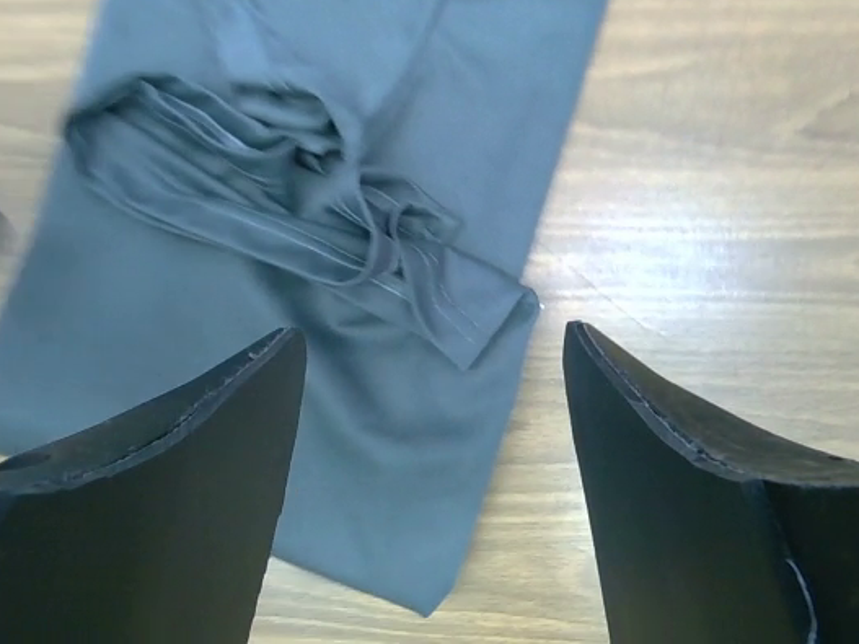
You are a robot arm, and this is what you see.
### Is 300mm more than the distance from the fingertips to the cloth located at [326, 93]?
Yes

